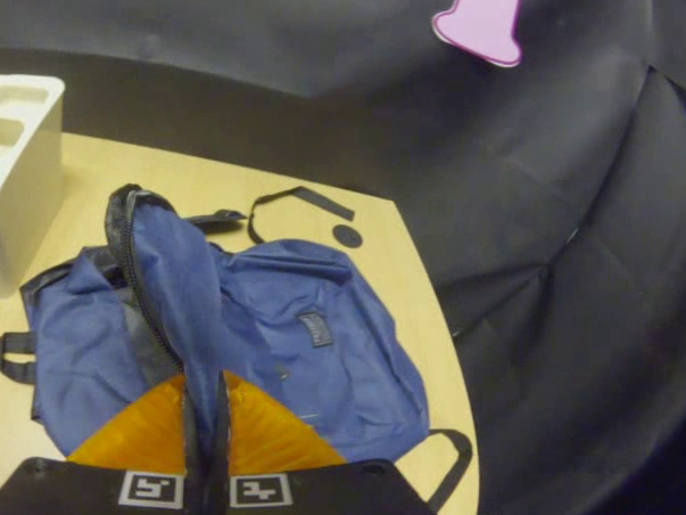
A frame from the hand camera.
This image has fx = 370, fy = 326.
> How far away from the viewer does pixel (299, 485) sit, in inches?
Maybe 2.8 in.
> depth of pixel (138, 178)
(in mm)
Estimated at 531 mm.
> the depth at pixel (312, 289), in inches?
Around 17.3 in.
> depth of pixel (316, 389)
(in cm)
About 34.0 cm.
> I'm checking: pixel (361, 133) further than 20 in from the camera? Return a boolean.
true
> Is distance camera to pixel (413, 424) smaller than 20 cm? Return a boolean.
false
